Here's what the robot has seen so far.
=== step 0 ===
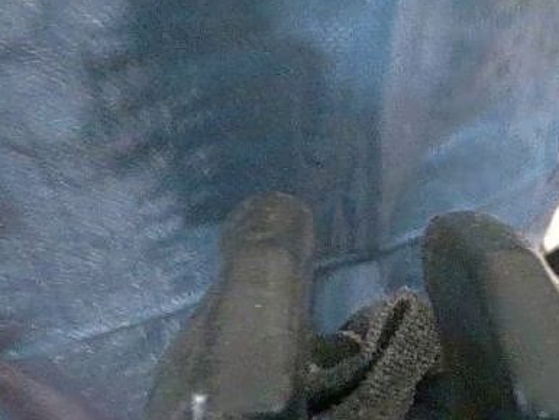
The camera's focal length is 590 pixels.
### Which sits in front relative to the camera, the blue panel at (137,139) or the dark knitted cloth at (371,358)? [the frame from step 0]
The dark knitted cloth is closer.

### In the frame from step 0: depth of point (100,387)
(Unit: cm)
I'd estimate 40 centimeters.

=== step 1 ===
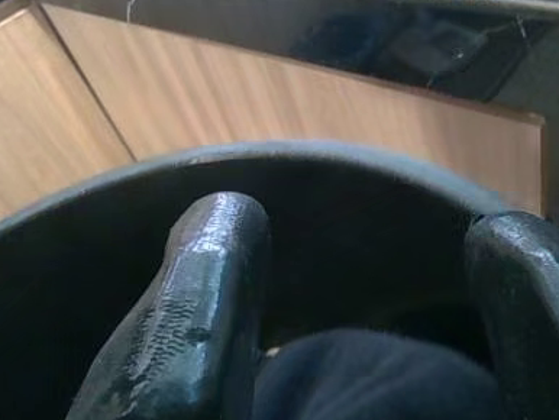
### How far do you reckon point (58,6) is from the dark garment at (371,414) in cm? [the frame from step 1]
approx 108 centimeters

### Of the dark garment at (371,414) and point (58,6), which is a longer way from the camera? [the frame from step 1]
It's point (58,6).

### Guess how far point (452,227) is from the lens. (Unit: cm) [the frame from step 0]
It's about 9 centimeters away.

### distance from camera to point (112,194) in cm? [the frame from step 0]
The depth is 26 centimeters.

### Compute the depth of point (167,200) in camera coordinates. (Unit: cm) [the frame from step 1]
That's 23 centimeters.

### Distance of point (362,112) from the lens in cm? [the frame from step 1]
Approximately 63 centimeters.

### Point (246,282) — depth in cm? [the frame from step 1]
Somewhere near 8 centimeters.

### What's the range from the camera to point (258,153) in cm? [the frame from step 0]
Roughly 27 centimeters from the viewpoint.

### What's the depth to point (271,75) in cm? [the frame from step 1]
Roughly 72 centimeters.

